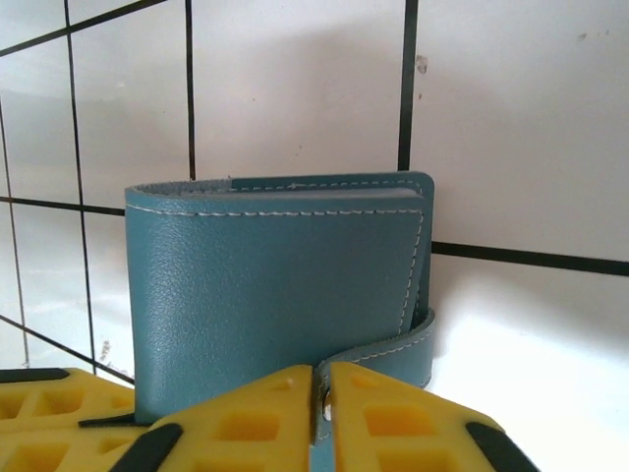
Is the pointing axis of your fingers within 5 centimetres of the wallet near (260, 275)?
=> yes
how far do I still have to push forward to be even with the wallet near (260, 275)
Reply in plain English.
=> In the gripper's forward direction, the gap from the tips to the wallet near (260, 275) measures 2.0 centimetres.
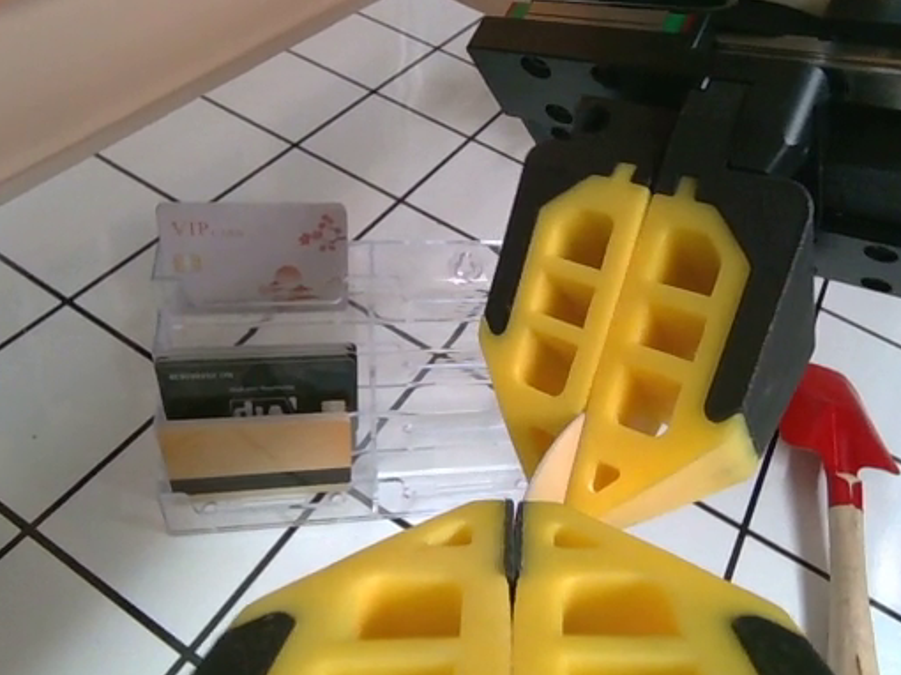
how far do I still have to push forward to be even with the card near (234, 253)
Reply in plain English.
=> In the gripper's forward direction, the gap from the tips to the card near (234, 253) measures 23.0 centimetres.
